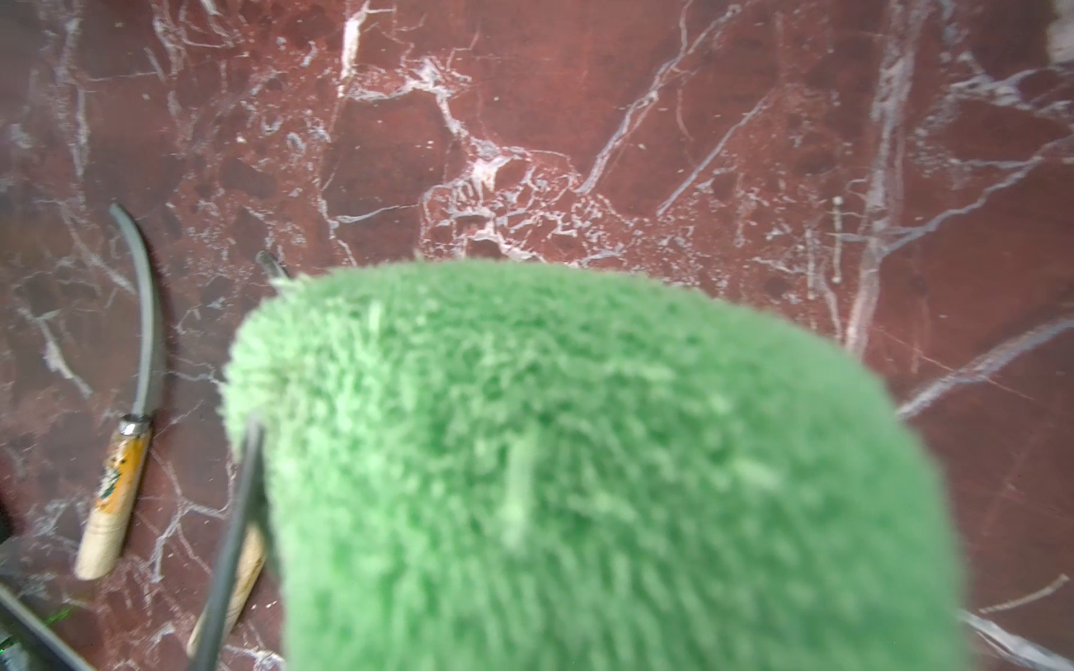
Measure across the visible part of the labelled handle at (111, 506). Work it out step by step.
Actual size ≈ 13.7 cm
Opposite edges: (91, 579), (137, 418)
Size in the image = √((137 − 91)² + (579 − 418)²) = 167 px
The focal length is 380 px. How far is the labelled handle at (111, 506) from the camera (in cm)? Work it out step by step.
Depth = focal length × actual size ÷ size in the image = 380 × 13.7 ÷ 167 = 31.2 cm
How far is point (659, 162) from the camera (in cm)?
19.4
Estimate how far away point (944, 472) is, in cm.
17.0
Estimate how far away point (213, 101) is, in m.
0.27
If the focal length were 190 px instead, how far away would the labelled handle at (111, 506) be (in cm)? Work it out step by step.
Depth = focal length × actual size ÷ size in the image = 190 × 13.7 ÷ 167 = 15.6 cm
